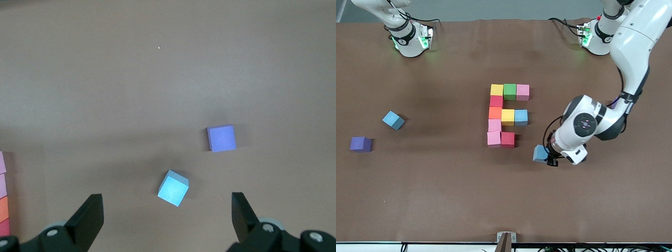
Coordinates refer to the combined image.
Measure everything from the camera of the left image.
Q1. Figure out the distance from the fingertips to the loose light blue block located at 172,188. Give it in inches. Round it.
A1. I'd put it at 16 inches.

